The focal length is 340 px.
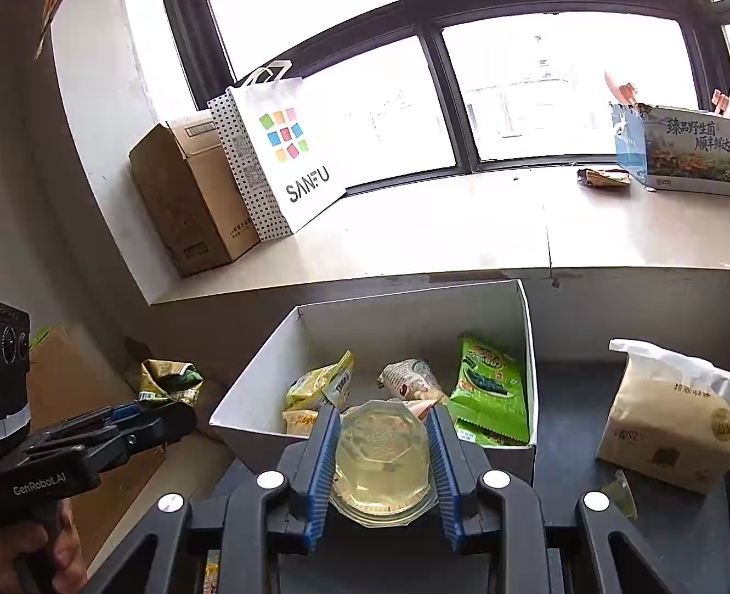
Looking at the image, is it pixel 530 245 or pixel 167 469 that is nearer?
pixel 530 245

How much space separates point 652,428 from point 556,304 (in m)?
0.18

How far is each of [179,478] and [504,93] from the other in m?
1.30

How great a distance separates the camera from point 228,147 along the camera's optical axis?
28.04 inches

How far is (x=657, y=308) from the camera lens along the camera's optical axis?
0.27 metres

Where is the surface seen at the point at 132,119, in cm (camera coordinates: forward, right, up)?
(70.3, -67.1, 53.1)

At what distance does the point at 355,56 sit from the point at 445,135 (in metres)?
0.34

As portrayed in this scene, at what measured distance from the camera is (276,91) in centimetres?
75.3

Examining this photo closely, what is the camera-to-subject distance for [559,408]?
308 mm

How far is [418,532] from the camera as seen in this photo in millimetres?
246

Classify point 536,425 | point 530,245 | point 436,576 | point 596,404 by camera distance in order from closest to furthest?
point 536,425
point 436,576
point 596,404
point 530,245

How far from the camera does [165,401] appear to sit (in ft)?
0.49

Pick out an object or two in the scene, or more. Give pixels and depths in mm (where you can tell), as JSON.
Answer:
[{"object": "white open box", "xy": [260, 394], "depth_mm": 361}, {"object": "green packet", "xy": [491, 389], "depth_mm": 299}, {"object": "clear jelly cup", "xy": [381, 460]}, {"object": "cardboard box", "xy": [189, 197], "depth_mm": 698}, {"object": "printed carton", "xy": [699, 150]}, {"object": "beige tissue pack", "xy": [672, 427]}]

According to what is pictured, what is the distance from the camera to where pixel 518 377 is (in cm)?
32.8

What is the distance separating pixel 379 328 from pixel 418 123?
2.214 feet

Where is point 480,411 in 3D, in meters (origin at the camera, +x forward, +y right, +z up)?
(0.274, 0.102, -0.100)

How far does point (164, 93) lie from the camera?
80.3 centimetres

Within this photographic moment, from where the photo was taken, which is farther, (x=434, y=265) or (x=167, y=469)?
(x=167, y=469)
